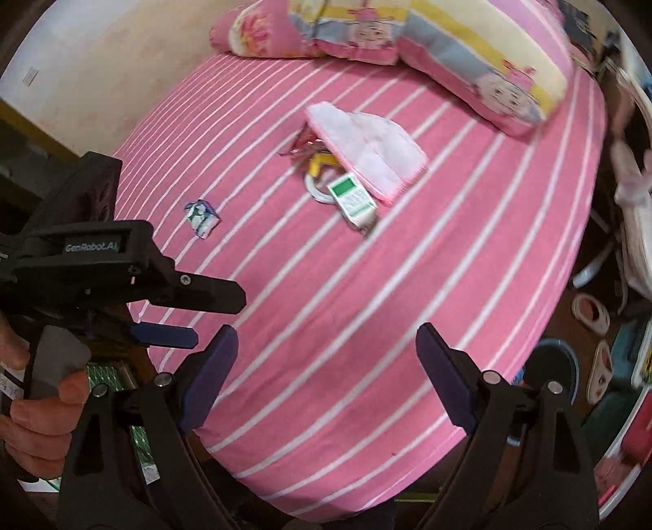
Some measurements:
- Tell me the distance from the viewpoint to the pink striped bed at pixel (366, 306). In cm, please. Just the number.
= 33.0
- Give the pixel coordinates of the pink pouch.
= (366, 150)
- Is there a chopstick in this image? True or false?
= false
